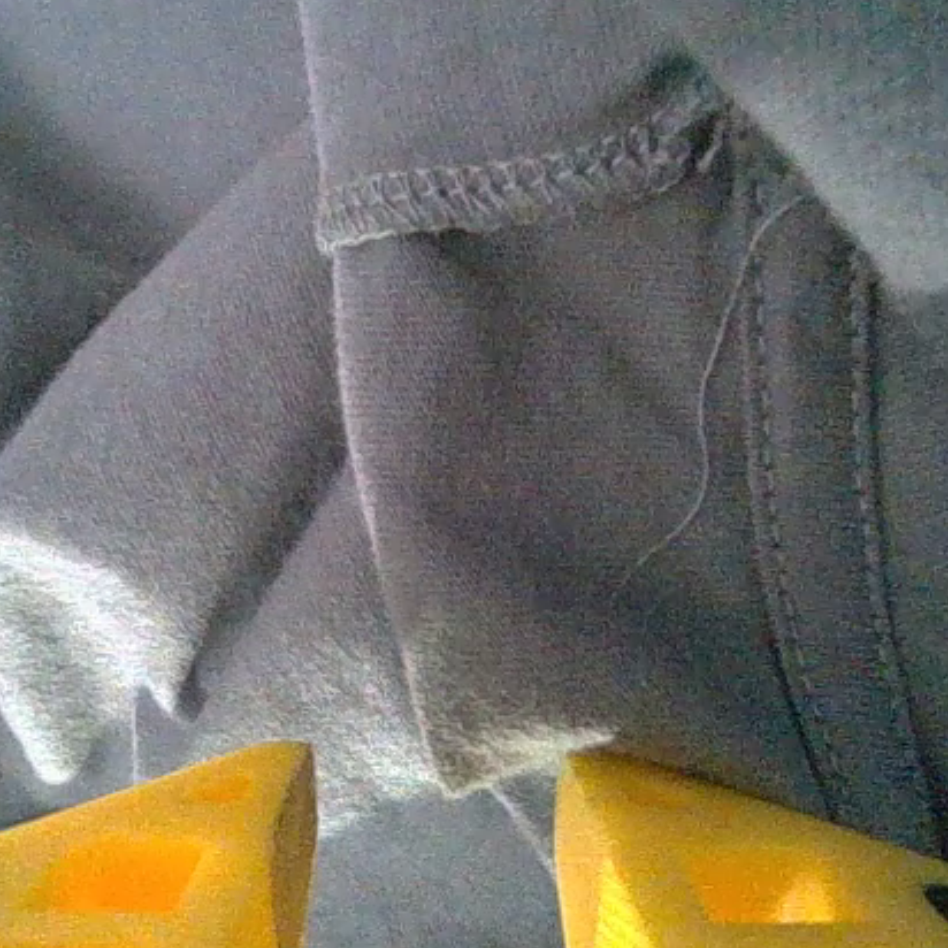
[request] How far left/right must the TCP travel to sit in line with the stitched hem near [498, 187]?
[reply] 0.5 cm to the right
[request] Forward gap along the gripper's pointing direction between gripper tips and the stitched hem near [498, 187]?
[reply] 1.4 cm
[request] In the image seen by the wrist camera, must the arm shift upward or downward to aim at the stitched hem near [498, 187]?
[reply] up
